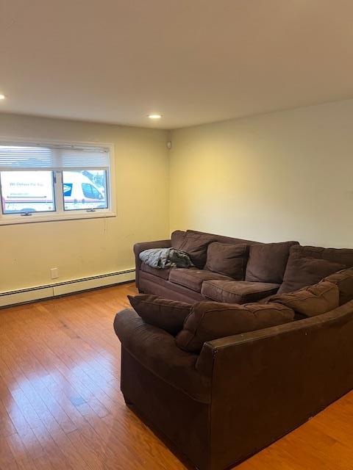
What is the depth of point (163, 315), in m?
2.037
